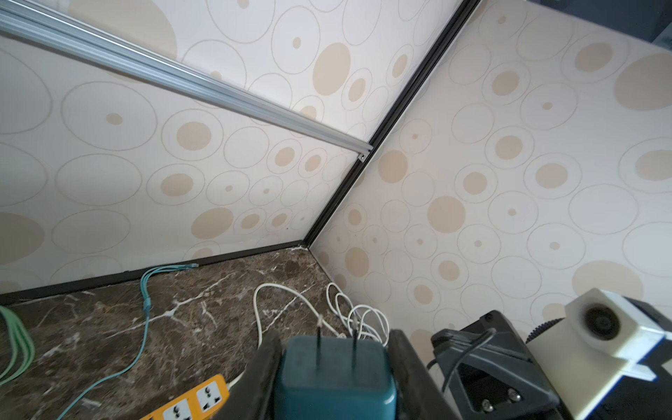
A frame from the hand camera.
whether the point at (x=274, y=214) is farther from the viewer than the point at (x=205, y=355)
Yes
I need to know which is nearer the camera, the point at (x=160, y=130) or the point at (x=107, y=288).
The point at (x=160, y=130)
If I'm looking through this camera, how far away is the point at (x=566, y=249)?
55.6 cm
From where this photo was taken, how far away is the point at (x=165, y=263)?
58.5 cm
how far between the point at (x=205, y=355) and the point at (x=107, y=288)
23.1 cm
What's the distance to the point at (x=502, y=121) from the camera position?
62.2 cm
Between the point at (x=502, y=121) and the point at (x=165, y=263), what's the distance?
93.3 cm
